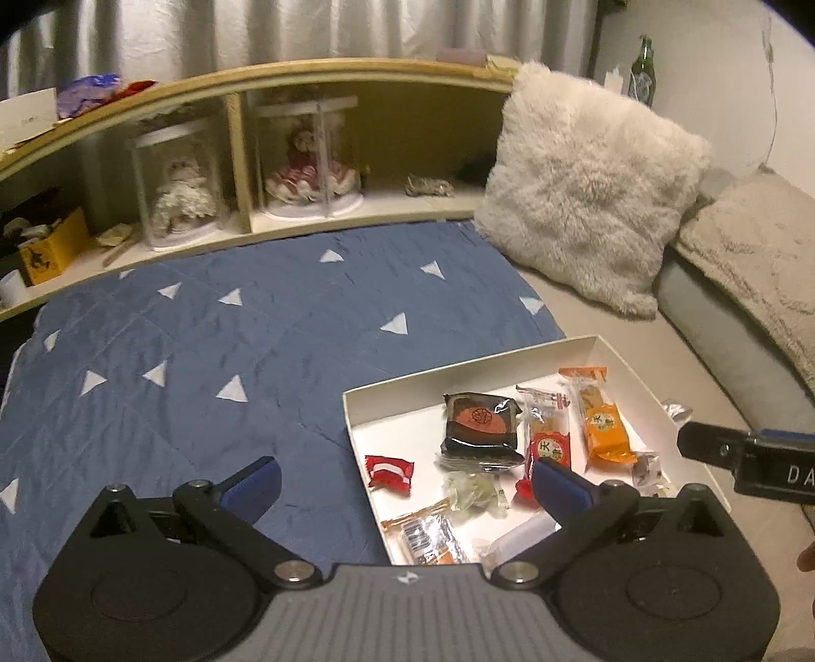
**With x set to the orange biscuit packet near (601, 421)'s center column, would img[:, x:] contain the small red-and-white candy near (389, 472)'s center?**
No.

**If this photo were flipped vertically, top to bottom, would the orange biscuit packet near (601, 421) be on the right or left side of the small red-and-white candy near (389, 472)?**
Right.

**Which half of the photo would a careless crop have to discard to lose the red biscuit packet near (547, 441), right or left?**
Right.

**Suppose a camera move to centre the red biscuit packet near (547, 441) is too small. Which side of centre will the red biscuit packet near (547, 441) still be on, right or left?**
Right.

